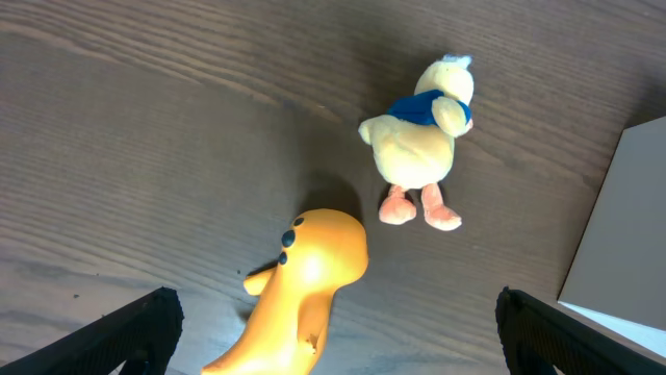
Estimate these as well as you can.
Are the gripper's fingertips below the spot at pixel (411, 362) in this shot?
Nope.
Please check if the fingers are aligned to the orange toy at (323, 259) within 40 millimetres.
Nope.
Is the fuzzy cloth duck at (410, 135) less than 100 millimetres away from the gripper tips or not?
Nope.
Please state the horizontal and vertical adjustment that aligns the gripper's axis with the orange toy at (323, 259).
Left: 9 millimetres, down: 80 millimetres.
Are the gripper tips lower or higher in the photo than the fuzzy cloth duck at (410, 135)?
Lower.
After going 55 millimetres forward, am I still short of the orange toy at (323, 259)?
Yep.
